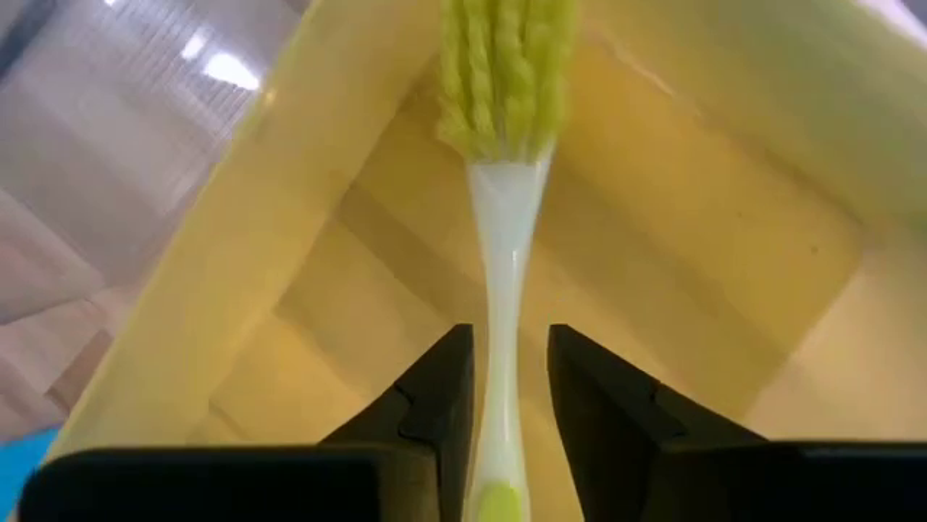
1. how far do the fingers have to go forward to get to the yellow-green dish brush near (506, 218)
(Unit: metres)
~0.039 metres
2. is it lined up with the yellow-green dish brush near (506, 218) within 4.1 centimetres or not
yep
